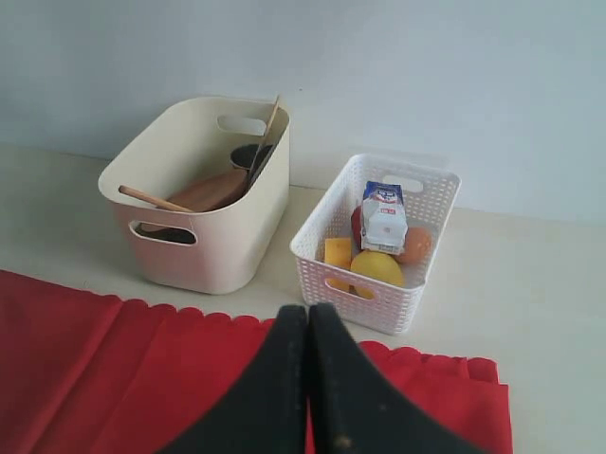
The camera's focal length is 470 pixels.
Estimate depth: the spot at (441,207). About 62.5 cm.
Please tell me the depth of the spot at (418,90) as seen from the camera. About 58.1 cm.
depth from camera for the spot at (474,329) About 53.1 cm.
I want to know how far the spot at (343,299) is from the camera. About 51.8 cm.
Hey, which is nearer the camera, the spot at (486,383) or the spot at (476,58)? The spot at (486,383).
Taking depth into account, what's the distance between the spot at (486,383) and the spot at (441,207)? About 24.1 cm.
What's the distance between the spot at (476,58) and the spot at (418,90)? About 7.5 cm.
